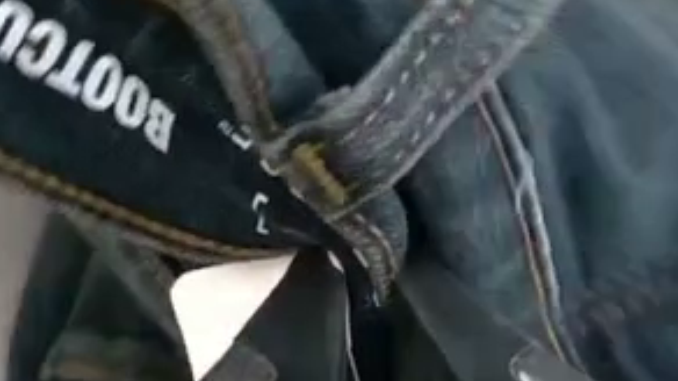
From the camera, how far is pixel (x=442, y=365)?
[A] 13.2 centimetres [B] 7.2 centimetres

[B]

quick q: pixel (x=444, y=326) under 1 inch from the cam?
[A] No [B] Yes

[A]

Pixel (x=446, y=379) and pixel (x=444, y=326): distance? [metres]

0.011 metres

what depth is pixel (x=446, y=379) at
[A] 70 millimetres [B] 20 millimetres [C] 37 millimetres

[A]

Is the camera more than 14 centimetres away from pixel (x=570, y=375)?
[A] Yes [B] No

[B]

